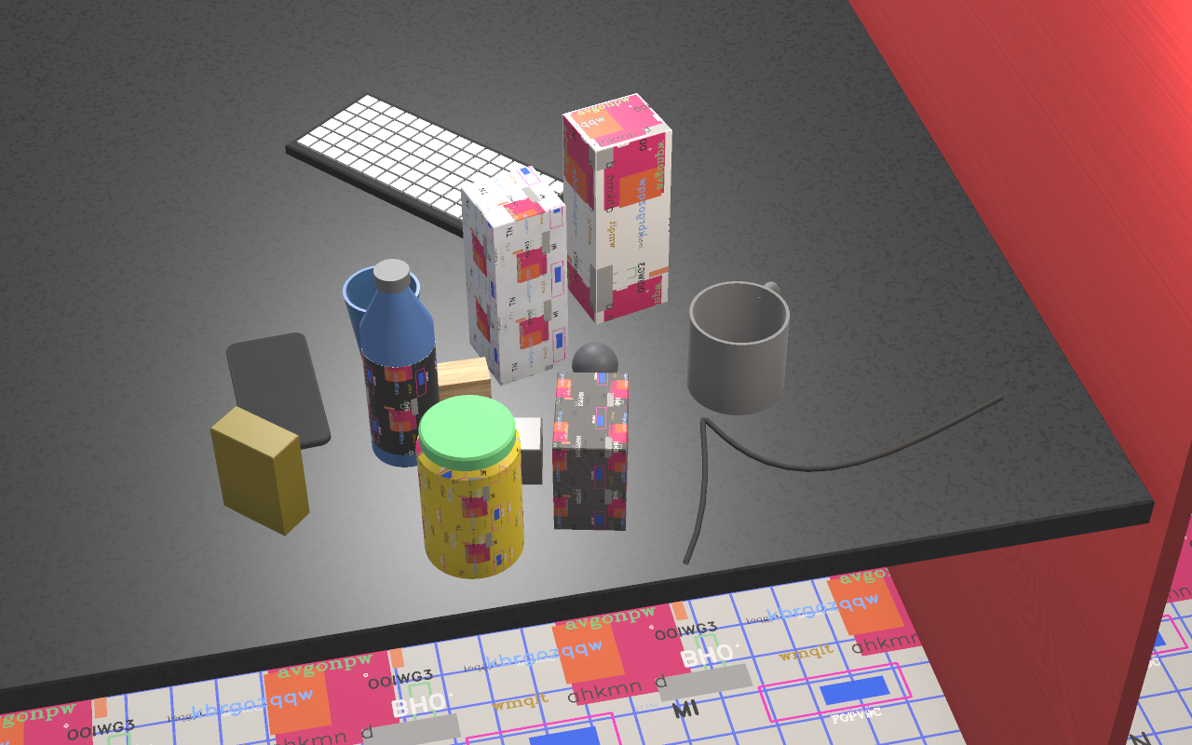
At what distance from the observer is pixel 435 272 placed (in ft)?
6.327

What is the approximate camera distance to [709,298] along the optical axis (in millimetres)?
1780

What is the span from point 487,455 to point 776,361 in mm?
338

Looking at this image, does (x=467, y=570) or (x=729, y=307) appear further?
(x=729, y=307)

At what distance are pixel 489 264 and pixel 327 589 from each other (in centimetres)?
32.3

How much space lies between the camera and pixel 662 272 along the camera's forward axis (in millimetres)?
1864

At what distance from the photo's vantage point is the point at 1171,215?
160.6 cm

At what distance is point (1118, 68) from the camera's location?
5.452 feet

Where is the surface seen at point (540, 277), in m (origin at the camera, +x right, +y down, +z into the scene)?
(-0.050, -0.086, 1.740)

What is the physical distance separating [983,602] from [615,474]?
737 mm

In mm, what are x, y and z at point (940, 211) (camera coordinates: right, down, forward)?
(355, -166, 2001)

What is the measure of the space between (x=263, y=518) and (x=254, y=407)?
14.5cm

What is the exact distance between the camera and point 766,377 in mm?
1749

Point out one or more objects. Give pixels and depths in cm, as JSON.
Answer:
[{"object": "box", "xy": [616, 206], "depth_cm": 178.4}, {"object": "mug", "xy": [738, 365], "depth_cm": 173.0}]

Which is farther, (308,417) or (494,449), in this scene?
(308,417)

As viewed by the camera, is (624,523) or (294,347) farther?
(294,347)

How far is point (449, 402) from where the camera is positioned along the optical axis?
1.574 m

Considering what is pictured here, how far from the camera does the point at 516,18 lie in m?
2.290
